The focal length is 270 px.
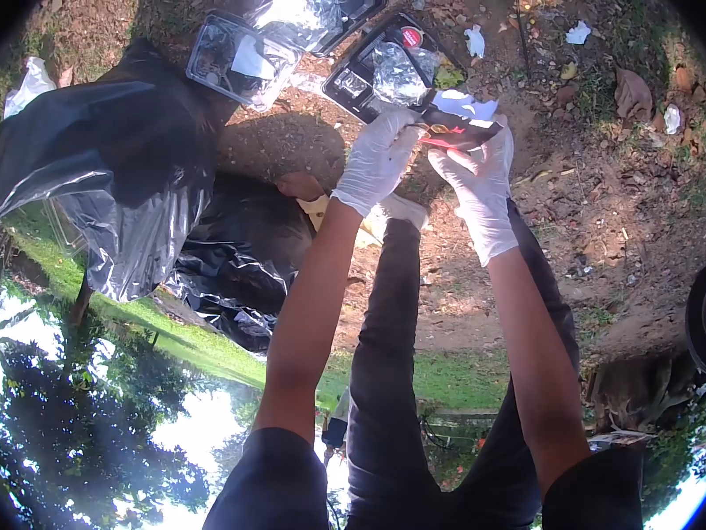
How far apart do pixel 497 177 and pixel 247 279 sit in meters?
0.647

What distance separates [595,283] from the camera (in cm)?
82.7

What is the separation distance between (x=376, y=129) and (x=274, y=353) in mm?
299

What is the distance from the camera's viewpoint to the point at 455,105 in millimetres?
246

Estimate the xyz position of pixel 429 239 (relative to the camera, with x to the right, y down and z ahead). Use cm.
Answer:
(27.1, -9.0, 93.8)

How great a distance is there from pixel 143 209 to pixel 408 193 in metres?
0.678

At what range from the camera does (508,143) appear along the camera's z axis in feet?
1.668

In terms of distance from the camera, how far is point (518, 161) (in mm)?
567

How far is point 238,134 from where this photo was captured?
2.253 feet

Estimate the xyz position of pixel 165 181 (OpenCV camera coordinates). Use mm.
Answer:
(-306, -139, 349)

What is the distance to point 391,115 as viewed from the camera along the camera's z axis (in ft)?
0.936

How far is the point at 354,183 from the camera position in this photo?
0.312 meters

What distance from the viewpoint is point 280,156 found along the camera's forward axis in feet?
2.462

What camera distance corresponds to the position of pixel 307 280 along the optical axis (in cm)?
31.7

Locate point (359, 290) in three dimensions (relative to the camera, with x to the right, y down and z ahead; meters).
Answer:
(0.031, 0.127, 1.344)

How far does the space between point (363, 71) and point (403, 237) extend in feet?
1.395
